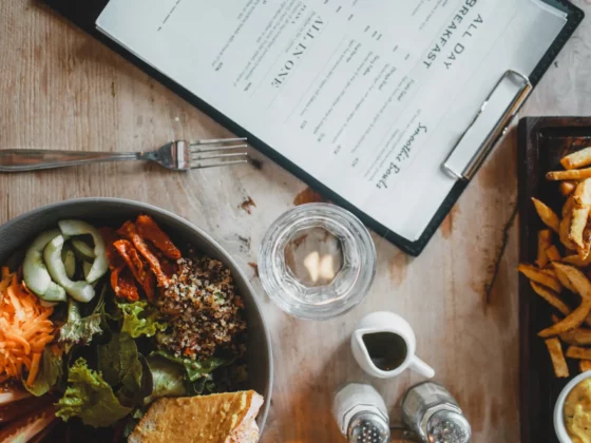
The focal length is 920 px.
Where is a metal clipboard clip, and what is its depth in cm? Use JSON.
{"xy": [479, 126], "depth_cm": 70.7}
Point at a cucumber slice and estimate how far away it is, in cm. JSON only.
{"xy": [40, 270], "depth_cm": 65.9}
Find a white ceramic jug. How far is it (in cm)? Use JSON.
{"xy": [398, 341], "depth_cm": 67.3}
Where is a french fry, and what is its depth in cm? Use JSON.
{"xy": [539, 276], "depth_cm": 68.5}
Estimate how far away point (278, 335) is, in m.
0.71
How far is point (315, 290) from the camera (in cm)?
70.3
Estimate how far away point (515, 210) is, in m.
0.71
